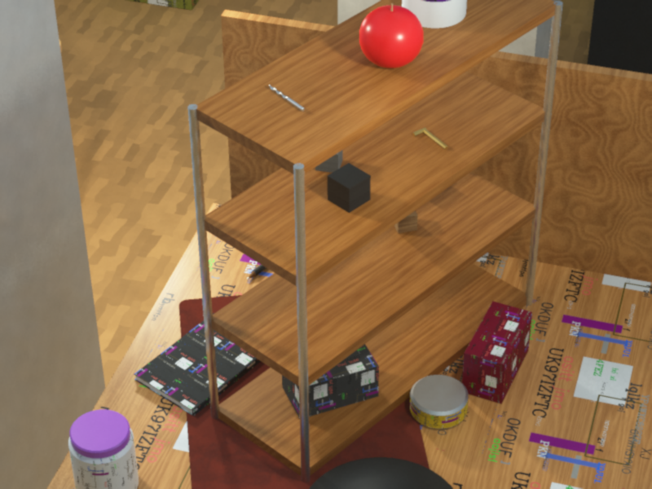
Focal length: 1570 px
Q1. How far does the camera sit from the hex key at (430, 136)?
A1. 222 centimetres.

Q2. What's the distance from my viewpoint to the box at (496, 351)?
A2. 231 centimetres.

Q3. How far away from the viewer does the can at (438, 401) sit?
A3. 229 centimetres.

Q4. Of the spot at pixel (308, 331) and the spot at pixel (570, 306), which one is farther from the camera?
A4. The spot at pixel (570, 306).

Q5. Looking at this photo, would you say the spot at pixel (229, 125) is nearer to the camera than the spot at pixel (233, 420)? (Y/N)
A5. Y.

Q6. Camera-to-spot at pixel (320, 13) range?
A6. 443 centimetres.

Q7. Next: the spot at pixel (249, 159) or the book at (190, 372), which is closer to the camera?
A7. The book at (190, 372).

